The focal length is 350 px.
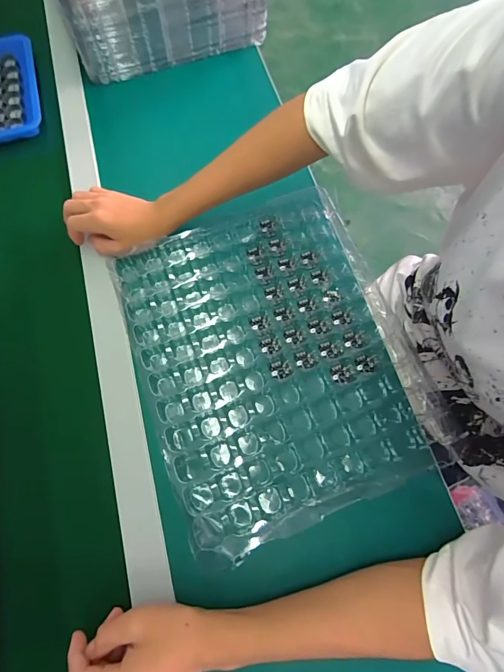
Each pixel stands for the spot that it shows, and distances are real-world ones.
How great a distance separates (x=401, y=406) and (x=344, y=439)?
0.240 feet

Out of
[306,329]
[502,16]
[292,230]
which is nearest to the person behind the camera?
[502,16]

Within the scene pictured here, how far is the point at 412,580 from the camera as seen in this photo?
0.307 metres

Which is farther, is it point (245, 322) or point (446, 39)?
point (245, 322)

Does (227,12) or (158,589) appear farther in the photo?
(227,12)

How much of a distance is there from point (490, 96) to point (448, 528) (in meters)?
0.384

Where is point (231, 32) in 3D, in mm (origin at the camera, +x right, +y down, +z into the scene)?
(-33, -494, 570)

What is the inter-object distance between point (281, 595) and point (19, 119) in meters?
0.722

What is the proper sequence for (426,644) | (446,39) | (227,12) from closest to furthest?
(446,39)
(426,644)
(227,12)

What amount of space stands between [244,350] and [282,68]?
1667mm

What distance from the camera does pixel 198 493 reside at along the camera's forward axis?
1.182 feet

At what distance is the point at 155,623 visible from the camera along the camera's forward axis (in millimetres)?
295

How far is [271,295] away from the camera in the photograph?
442mm

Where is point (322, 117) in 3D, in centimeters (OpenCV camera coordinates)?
(6.4, -19.8, 31.7)

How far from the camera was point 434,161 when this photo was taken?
301 millimetres

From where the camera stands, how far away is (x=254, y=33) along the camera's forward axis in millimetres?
586

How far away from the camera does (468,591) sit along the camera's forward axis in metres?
0.275

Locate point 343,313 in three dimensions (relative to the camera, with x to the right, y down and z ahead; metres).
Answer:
(0.114, -0.028, 0.435)

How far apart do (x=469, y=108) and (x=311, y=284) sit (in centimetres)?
23.4

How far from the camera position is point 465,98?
24.1cm

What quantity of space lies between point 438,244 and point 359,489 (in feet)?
3.855

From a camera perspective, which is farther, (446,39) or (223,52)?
(223,52)

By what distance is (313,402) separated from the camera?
38.6 cm
